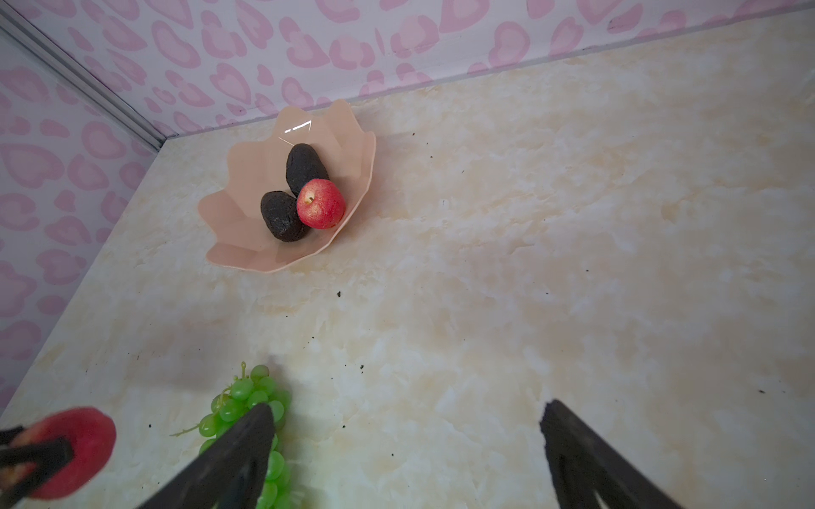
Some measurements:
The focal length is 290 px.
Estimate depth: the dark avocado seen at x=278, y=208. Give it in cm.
35.2

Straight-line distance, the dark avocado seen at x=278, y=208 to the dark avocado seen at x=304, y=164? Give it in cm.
6.6

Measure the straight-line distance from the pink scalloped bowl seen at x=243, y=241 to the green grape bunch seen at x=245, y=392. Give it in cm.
18.2

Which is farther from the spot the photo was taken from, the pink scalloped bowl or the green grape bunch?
pink scalloped bowl

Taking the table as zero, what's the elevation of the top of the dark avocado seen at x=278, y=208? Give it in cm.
5.7

